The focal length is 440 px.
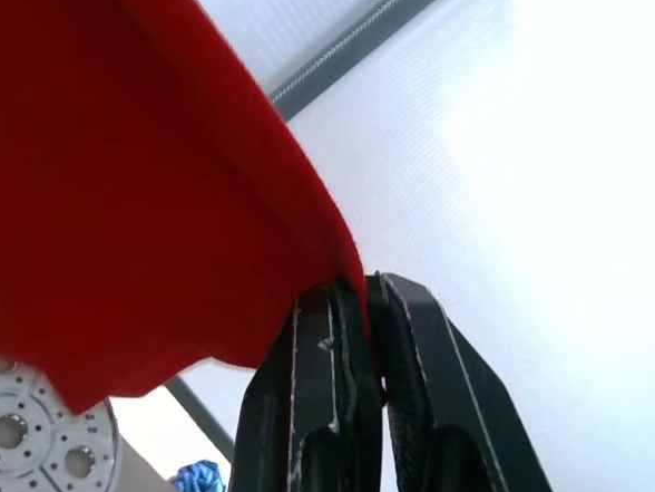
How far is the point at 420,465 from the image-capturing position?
6.2 centimetres

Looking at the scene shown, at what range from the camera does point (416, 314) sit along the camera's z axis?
0.075m

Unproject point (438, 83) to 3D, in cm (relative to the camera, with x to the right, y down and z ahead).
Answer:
(15.0, -22.0, 58.8)

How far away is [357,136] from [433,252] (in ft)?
0.677

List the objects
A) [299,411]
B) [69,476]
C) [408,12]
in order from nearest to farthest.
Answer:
[299,411] → [69,476] → [408,12]

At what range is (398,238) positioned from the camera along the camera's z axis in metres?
0.645

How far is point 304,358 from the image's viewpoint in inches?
2.68

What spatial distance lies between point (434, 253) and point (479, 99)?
22.5cm

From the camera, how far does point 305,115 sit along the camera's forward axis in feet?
1.944

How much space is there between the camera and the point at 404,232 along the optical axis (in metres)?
0.643

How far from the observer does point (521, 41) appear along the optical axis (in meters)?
0.574

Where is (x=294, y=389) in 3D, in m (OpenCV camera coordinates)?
(-0.005, 0.021, 0.064)

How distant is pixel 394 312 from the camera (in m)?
0.077

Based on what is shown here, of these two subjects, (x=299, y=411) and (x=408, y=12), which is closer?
(x=299, y=411)

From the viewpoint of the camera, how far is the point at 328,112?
0.592m

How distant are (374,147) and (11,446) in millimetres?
511

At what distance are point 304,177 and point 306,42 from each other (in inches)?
21.76

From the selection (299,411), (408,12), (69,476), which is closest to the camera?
(299,411)

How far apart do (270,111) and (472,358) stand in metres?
0.052

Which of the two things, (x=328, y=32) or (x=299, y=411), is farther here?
(x=328, y=32)

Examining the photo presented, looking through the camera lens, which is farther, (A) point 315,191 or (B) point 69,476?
(B) point 69,476

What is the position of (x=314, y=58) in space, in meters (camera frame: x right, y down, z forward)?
(-0.018, -0.251, 0.580)
